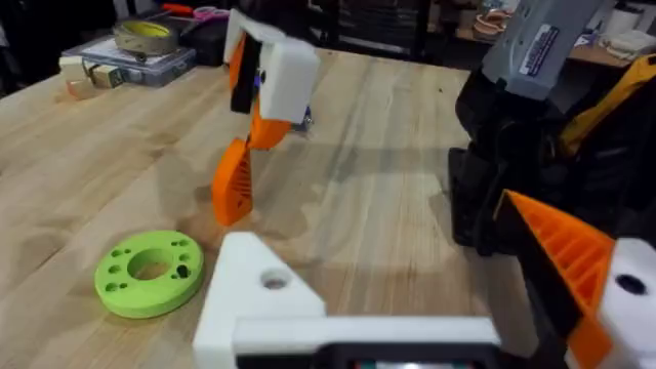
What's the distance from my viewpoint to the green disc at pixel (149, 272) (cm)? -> It's roughly 34.5 centimeters from the lens.
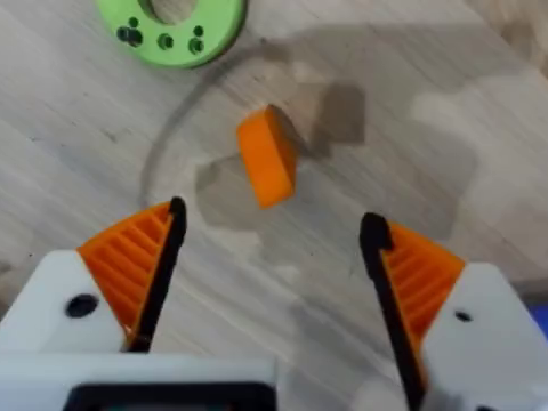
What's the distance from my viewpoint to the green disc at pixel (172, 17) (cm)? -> It's roughly 26.6 centimeters from the lens.
